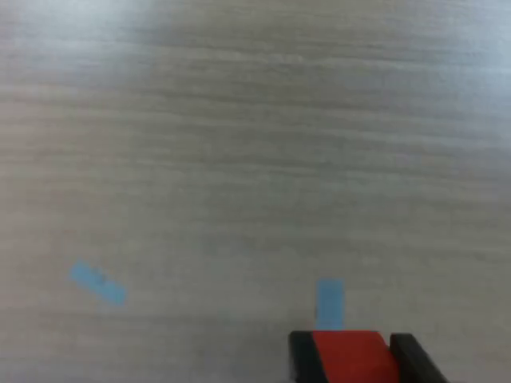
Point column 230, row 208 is 0 inches above the table.
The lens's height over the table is 7 inches.
